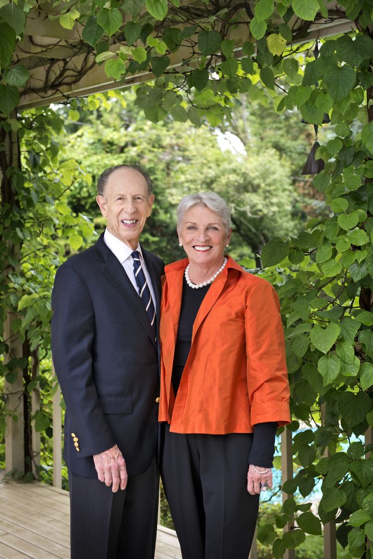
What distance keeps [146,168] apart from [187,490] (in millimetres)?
10709

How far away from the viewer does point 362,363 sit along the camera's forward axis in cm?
178

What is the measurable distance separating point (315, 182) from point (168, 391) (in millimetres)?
770

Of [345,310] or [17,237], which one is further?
[17,237]

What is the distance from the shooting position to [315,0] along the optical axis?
1.52 meters

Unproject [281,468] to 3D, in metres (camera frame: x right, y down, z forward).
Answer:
(0.36, 0.71, 2.48)

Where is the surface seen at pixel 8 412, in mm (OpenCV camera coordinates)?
(-940, 704, 3477)

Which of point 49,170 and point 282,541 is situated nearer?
point 282,541

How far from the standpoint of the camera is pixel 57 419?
3.35 metres

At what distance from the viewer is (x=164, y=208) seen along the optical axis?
12.3 meters

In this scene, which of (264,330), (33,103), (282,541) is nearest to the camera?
(264,330)

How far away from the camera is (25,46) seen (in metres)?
2.95

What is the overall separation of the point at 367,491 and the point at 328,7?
1.57 m

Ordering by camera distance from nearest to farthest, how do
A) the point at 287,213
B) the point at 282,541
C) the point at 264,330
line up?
the point at 264,330 < the point at 282,541 < the point at 287,213

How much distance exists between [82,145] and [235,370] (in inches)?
418

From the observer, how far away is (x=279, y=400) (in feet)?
5.53

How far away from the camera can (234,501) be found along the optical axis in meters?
1.74

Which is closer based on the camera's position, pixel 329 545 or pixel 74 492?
pixel 74 492

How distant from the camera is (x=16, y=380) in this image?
350 centimetres

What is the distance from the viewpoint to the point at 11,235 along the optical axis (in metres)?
3.29

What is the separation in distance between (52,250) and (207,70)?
1.56m

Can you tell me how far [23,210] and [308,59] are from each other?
1726 millimetres

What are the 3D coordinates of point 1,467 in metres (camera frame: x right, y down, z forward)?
(-1.09, 1.10, 3.86)
